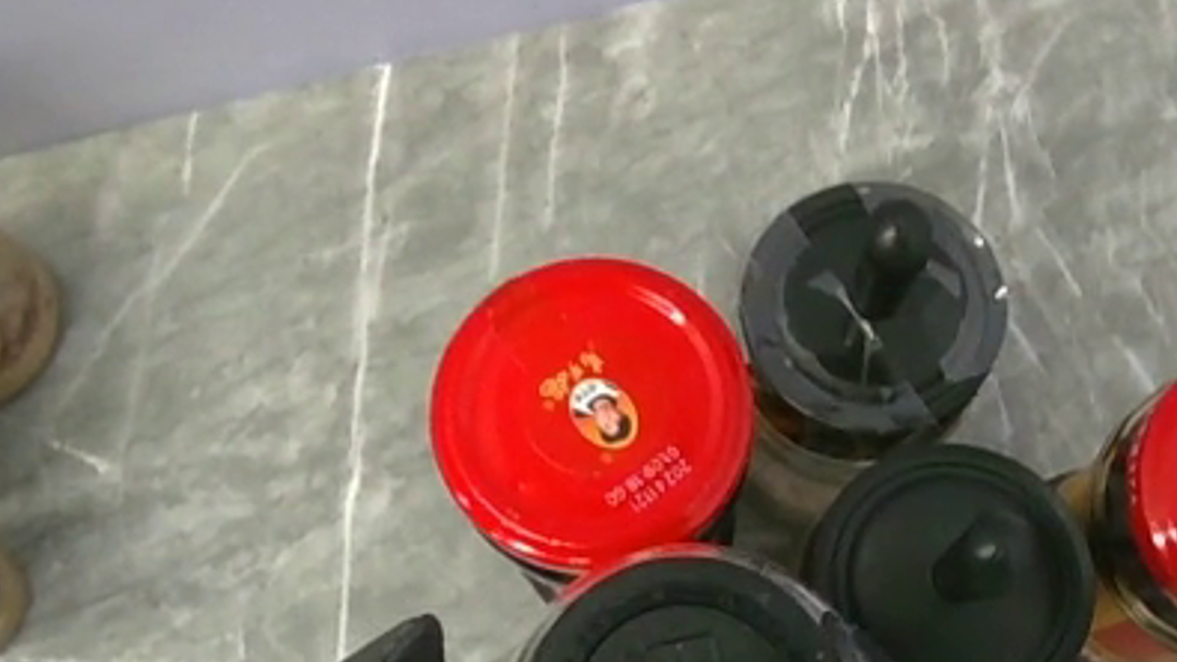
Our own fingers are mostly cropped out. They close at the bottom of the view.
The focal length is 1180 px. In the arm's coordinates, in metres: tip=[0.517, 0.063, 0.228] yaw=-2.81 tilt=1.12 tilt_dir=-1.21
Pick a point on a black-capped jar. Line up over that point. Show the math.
Black-capped jar: at (874, 287)
Spot straight below the gripper: (621, 650)
Gap right in the picture ≈ 0.044 m
Gap up in the picture ≈ 0.086 m
Picture right, in the arm's axes = (cos(yaw), sin(yaw)) = (cos(-2.81), sin(-2.81)) = (-0.946, -0.326)
Picture up, in the arm's axes = (-sin(yaw), cos(yaw)) = (0.326, -0.946)
Move = gap right * picture right + gap up * picture up = 0.044 * (-0.946, -0.326) + 0.086 * (0.326, -0.946) = (-0.014, -0.096) m
New position = tip + move = (0.517, 0.063) + (-0.014, -0.096) = (0.503, -0.033) m
Length of the move = sqrt((-0.014)^2 + (-0.096)^2) = 0.097 m
Already lined up (within 0.02 m)? 0.097 >= 0.02, so no
